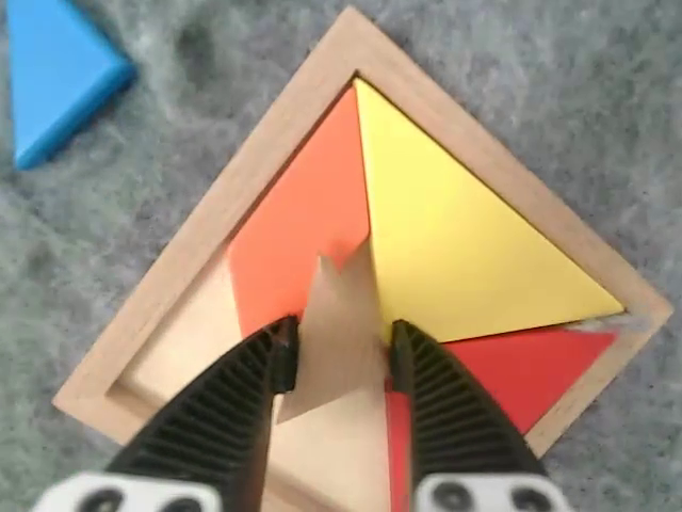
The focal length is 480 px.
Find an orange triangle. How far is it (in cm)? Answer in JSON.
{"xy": [311, 216], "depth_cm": 11.9}
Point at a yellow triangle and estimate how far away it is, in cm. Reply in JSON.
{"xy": [465, 269], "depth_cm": 12.6}
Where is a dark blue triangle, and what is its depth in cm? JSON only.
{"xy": [67, 69], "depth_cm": 10.8}
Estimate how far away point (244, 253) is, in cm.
12.0
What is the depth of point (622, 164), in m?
0.134
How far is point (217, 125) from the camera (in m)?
0.120
